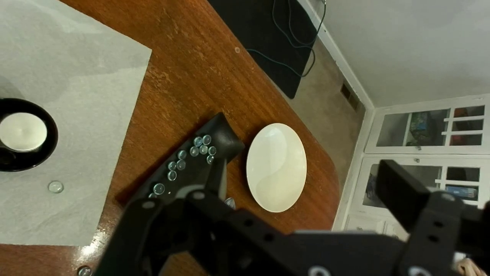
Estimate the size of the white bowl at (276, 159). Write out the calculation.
Actual size ≈ 21.9 cm
Edges: (276, 123), (276, 212)
Size in pixels = 212 − 123 = 89 px
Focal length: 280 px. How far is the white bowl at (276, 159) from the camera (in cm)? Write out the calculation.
Distance = focal length × actual size ÷ size in pixels = 280 × 21.9 ÷ 89 = 68.9 cm
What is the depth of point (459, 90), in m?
2.158
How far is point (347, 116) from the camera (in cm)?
254.2
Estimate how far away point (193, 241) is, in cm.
11.6
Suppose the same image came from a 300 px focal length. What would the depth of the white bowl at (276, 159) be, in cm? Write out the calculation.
Distance = focal length × actual size ÷ size in pixels = 300 × 21.9 ÷ 89 = 73.8 cm
